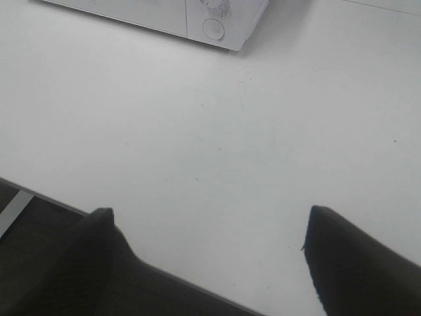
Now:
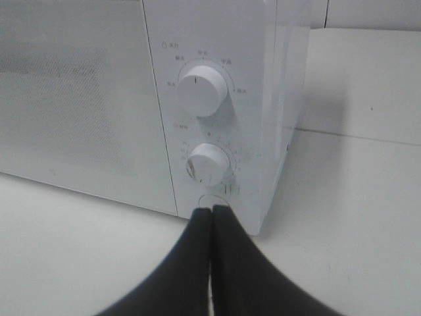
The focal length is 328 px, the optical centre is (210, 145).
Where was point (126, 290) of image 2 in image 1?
[156, 77]
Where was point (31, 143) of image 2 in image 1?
out of view
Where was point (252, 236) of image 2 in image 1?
[236, 54]
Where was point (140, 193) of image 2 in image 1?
[161, 19]
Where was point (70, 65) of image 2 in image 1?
out of view
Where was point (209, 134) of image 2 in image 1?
out of view
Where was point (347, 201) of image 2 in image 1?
[305, 38]
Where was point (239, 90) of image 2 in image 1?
out of view
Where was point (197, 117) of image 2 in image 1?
out of view
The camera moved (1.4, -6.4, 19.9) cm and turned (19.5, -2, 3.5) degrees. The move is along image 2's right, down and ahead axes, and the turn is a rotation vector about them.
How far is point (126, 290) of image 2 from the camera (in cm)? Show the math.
In image 1: (156, 77)
Lens distortion: small
Without the rotation = (156, 77) rotated by (-19.5, 2, -3.5) degrees = (168, 193)
Disparity in y = 193 − 290 = -97 px
Pixels from centre = 193 − 145 = 48 px
Depth = (focal length × move down − pixels from centre × move ahead) ÷ disparity = (328 × (-6.4) − 48 × 19.9) ÷ (-97) = (-2099.2 − 955.2) ÷ (-97) = -3054.4 ÷ (-97) = 31.5 cm
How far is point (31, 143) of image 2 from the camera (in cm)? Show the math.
In image 1: out of view, so can't triangulate
Depth by eye ≈ 39.8 cm
